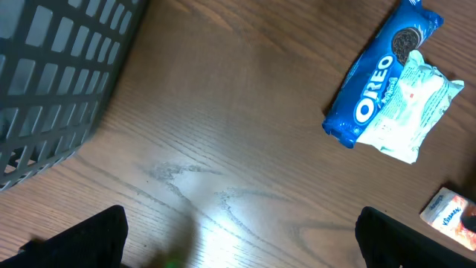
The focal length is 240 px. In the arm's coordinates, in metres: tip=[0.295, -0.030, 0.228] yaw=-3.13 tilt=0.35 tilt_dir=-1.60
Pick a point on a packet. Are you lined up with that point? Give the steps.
Packet: pixel (413, 22)
Going straight down, the gripper lands at: (236, 140)
Gap right in the picture: about 0.209 m
Gap up in the picture: about 0.147 m
Picture right, in the arm's axes = (cos(yaw), sin(yaw)) = (cos(-3.13), sin(-3.13)) = (-1.000, -0.012)
Picture up, in the arm's axes = (-sin(yaw), cos(yaw)) = (0.012, -1.000)
Move = gap right * picture right + gap up * picture up = 0.209 * (-1.000, -0.012) + 0.147 * (0.012, -1.000) = (-0.207, -0.150) m
Target = tip + move = (0.295, -0.030) + (-0.207, -0.150) = (0.088, -0.180) m
Distance to move = sqrt((-0.207)^2 + (-0.150)^2) = 0.256 m
Lined up (within 0.02 m)? 0.256 >= 0.02, so no
